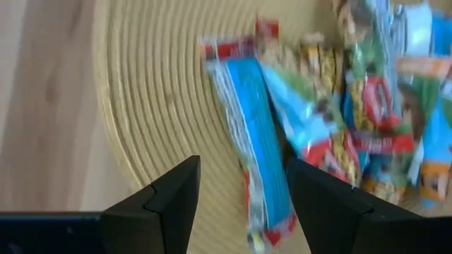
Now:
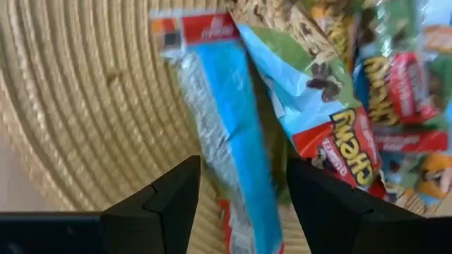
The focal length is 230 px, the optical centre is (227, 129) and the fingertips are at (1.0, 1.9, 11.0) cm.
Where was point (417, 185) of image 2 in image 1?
[416, 188]
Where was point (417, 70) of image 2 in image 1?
[384, 91]
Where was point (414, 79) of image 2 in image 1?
[383, 96]
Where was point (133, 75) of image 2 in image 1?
[182, 99]
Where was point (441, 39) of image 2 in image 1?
[416, 66]
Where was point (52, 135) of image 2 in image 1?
[132, 136]
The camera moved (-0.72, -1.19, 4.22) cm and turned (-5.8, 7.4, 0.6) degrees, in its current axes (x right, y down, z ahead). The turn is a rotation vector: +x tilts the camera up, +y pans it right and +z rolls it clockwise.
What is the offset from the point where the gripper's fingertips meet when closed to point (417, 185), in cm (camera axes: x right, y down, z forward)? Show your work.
In image 1: (416, 188)
Lens distortion: small
Without the rotation = (416, 188) rotated by (5.8, -7.4, -0.6) degrees = (368, 158)
Disparity in x = 368 - 417 = -49 px
Pixels from centre = 368 - 227 = 141 px
Depth = (focal length * move right - pixels from centre * move ahead) / disparity = (230 * (-0.72) - 141 * 4.22) / (-49) = (-165.6 - 595.02) / (-49) = -760.62 / (-49) = 15.5 cm
Right of the camera ≈ 13.0 cm
Down from the camera ≈ 3.9 cm
Offset = (right, down, depth) - fingertips = (13.0, 3.9, 15.5) - (1.0, 1.9, 11.0) = (12.0, 2.0, 4.5) cm
If I closed now, would that point be between the fingertips? no
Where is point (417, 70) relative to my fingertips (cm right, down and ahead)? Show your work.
In image 1: (384, 91)
Lens distortion: small
Without the rotation = (384, 91) rotated by (5.8, -7.4, -0.6) degrees = (346, 69)
Disparity in x = 346 - 417 = -71 px
Pixels from centre = 346 - 227 = 119 px
Depth = (focal length * move right - pixels from centre * move ahead) / disparity = (230 * (-0.72) - 119 * 4.22) / (-71) = (-165.6 - 502.18) / (-71) = -667.78 / (-71) = 9.4 cm
Right of the camera = (x - centre x) * depth / focal length = (417 - 227) * 9.4 / 230 = 7.8 cm
Down from the camera = (y - centre y) * depth / focal length = (70 - 129) * 9.4 / 230 = -2.4 cm
Offset = (right, down, depth) - fingertips = (7.8, -2.4, 9.4) - (1.0, 1.9, 11.0) = (6.8, -4.3, -1.6) cm
If I closed now, would that point be between the fingertips? no
